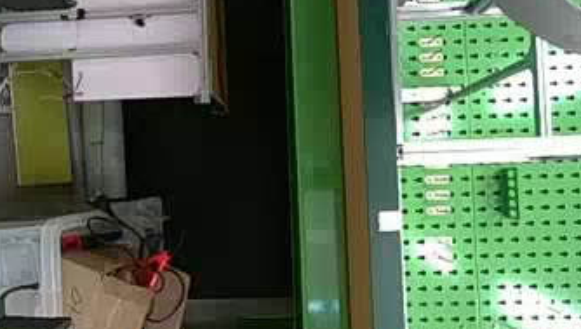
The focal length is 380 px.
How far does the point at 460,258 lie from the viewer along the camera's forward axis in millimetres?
1243

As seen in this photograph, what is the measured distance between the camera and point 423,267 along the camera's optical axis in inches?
48.80

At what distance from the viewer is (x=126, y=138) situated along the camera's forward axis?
1278 millimetres

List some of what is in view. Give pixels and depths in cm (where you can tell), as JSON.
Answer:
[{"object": "cardboard box", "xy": [105, 308], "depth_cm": 65.0}, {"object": "clear bin", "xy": [0, 272]}]

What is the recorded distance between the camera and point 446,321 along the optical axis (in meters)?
1.238

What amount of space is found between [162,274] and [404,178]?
2.637 feet

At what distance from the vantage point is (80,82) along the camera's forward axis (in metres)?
0.880

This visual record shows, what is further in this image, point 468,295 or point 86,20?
point 468,295

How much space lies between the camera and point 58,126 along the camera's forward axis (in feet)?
3.497

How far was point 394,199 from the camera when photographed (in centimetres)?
36.5

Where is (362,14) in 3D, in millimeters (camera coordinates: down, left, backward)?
(-145, -69, -366)

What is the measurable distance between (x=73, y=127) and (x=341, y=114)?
100.5cm

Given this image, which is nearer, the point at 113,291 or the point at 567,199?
the point at 113,291

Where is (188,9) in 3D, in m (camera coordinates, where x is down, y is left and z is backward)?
(-0.372, 0.245, -0.884)

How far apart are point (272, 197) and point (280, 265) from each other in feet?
0.769

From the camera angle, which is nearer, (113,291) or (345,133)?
(345,133)

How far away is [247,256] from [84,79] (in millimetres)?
752

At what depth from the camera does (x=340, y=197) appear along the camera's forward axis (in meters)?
0.493
